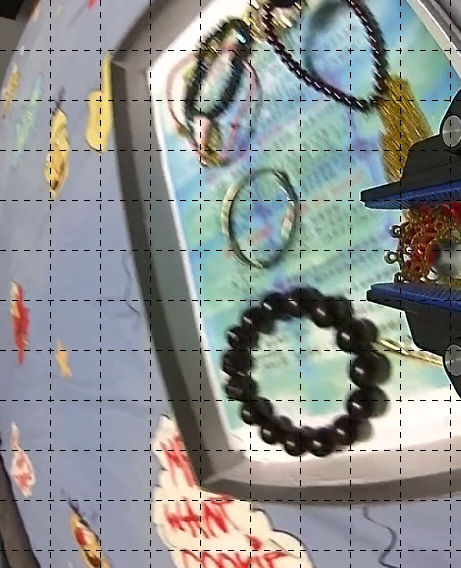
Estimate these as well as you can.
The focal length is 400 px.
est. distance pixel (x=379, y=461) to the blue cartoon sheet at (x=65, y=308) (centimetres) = 35.9
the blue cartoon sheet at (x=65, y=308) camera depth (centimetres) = 41.0
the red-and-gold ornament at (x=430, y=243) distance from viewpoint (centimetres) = 12.0
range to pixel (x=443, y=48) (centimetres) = 11.7
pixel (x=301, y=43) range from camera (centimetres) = 17.6
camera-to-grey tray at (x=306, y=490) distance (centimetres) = 15.6
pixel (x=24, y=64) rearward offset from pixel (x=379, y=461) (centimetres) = 54.5
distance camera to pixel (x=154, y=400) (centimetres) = 27.5
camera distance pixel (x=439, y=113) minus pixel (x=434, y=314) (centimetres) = 4.8
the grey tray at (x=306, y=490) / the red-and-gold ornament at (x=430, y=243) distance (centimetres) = 11.5
